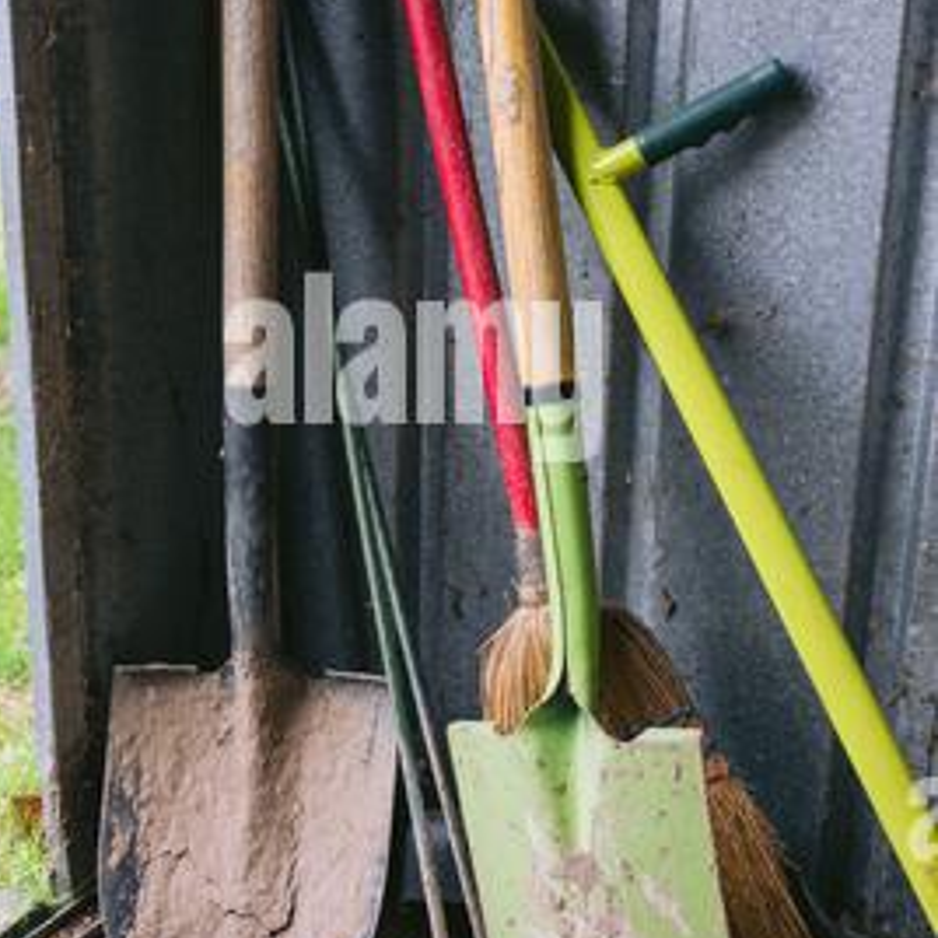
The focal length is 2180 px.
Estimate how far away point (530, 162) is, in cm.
141.5
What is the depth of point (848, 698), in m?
1.398
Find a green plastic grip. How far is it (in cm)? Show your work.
Pixel: (715, 113)
Endpoints: (642, 152), (792, 75)
Size in pixels = √((792 − 642)² + (152 − 75)²) = 169 px
Physical size ≈ 11.1 cm
Distance from the camera = focal length × physical size / size in pixels = 2180 × 11.1 / 169 = 143.2 cm
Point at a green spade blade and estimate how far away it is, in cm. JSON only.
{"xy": [610, 936], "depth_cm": 140.6}
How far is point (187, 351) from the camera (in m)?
1.645
